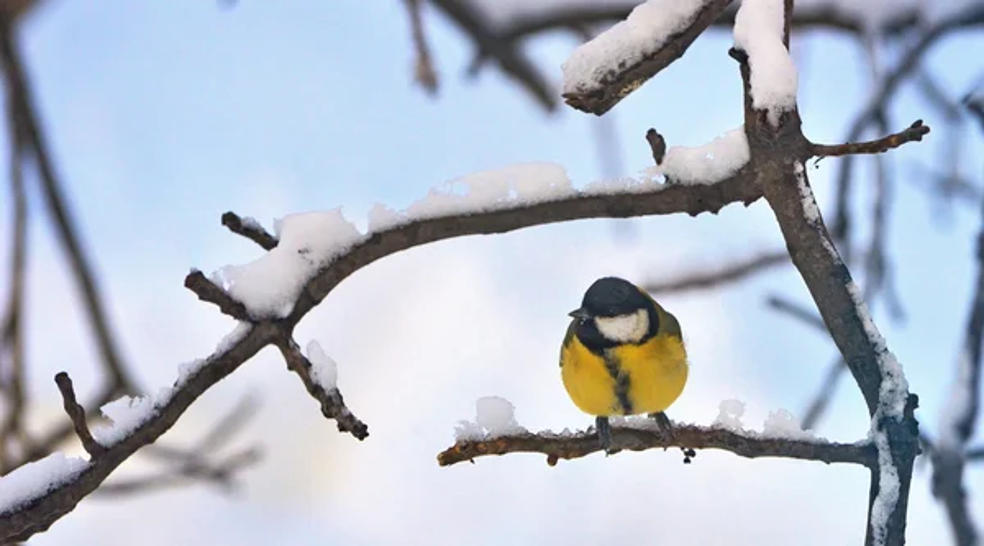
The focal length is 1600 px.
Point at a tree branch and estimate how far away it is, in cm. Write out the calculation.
Location: (661, 440)
Edge pixels: (445, 450), (871, 446)
Size in pixels = √((871 − 445)² + (450 − 446)²) = 426 px
Physical size ≈ 17.6 cm
Distance = focal length × physical size / size in pixels = 1600 × 17.6 / 426 = 66.1 cm
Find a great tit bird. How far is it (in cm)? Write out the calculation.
Location: (622, 354)
Edge pixels: (607, 450), (614, 277)
Size in pixels = √((614 − 607)² + (450 − 277)²) = 173 px
Physical size ≈ 9.0 cm
Distance = focal length × physical size / size in pixels = 1600 × 9.0 / 173 = 83.2 cm
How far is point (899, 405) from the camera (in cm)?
64.2
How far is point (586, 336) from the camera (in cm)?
84.1
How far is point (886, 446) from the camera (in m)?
0.641
